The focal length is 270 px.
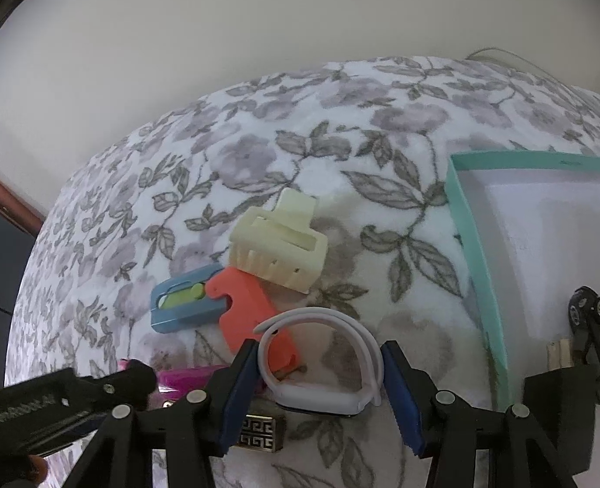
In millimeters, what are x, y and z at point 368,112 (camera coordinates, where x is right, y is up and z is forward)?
(61, 124, 224)

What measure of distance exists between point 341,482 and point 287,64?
467 millimetres

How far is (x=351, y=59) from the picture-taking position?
1.025 ft

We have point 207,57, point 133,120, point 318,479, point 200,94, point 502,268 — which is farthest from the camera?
point 133,120

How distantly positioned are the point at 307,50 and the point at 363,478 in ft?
1.515

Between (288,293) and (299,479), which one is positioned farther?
(288,293)

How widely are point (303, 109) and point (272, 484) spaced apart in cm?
31.3

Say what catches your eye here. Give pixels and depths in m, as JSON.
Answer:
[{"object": "blue-and-green case", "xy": [182, 303], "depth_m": 0.164}, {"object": "teal box", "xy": [474, 237], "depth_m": 0.112}, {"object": "blanket", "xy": [357, 163], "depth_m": 0.196}, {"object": "gold patterned clip", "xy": [261, 434], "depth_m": 0.114}, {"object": "white wristband watch", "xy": [322, 364], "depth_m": 0.134}]

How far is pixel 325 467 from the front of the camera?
0.104 metres

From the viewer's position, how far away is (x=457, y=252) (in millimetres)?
140

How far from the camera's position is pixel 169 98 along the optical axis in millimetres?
408

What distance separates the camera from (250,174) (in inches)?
8.94

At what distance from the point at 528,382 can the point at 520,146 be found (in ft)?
0.616

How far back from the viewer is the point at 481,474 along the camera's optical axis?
74mm

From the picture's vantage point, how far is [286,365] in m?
0.129

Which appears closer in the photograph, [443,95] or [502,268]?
[502,268]

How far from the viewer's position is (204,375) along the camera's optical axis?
5.52 inches

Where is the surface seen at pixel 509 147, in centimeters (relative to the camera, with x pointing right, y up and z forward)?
(17.0, 8.6, 16.2)
